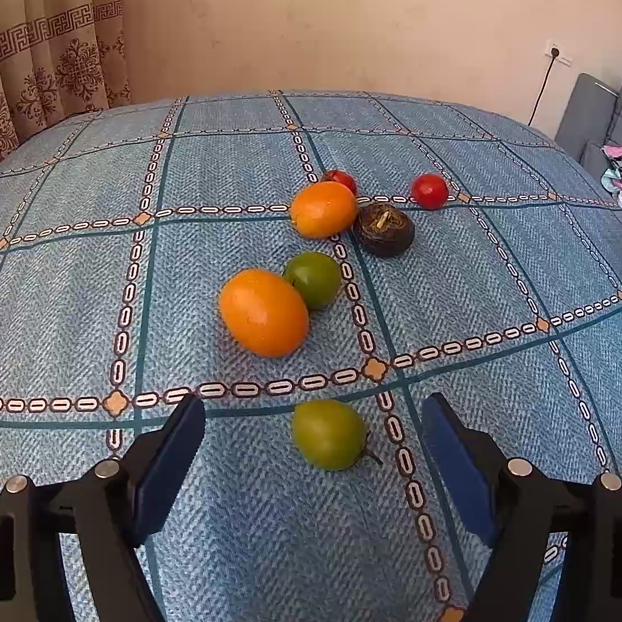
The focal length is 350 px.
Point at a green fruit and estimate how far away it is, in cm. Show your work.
Location: (312, 274)
Endpoints: (298, 255), (333, 299)
Span in pixels = sqrt((333 - 298)^2 + (299 - 255)^2) = 56 px
Real span: about 2.9 cm
Distance = focal length * real span / span in pixels = 350 * 2.9 / 56 = 18.1 cm
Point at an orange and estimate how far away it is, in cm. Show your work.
Location: (265, 314)
Endpoints: (230, 279), (298, 346)
Span in pixels = sqrt((298 - 230)^2 + (346 - 279)^2) = 95 px
Real span: about 4.3 cm
Distance = focal length * real span / span in pixels = 350 * 4.3 / 95 = 15.8 cm
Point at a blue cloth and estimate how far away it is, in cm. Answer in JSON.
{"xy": [66, 322], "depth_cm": 15.6}
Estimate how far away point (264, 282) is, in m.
0.15
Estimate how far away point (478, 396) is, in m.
0.16
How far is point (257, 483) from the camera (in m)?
0.13
